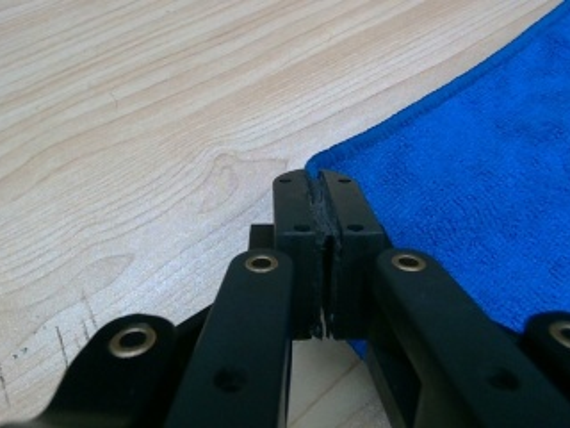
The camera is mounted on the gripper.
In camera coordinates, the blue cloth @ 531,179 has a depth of five inches.
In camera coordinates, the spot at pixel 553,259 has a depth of five inches.
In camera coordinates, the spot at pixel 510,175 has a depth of five inches.
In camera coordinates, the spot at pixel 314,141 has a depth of six inches.
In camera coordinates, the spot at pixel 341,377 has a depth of five inches.
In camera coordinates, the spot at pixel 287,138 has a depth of six inches.
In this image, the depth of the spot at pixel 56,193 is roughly six inches.
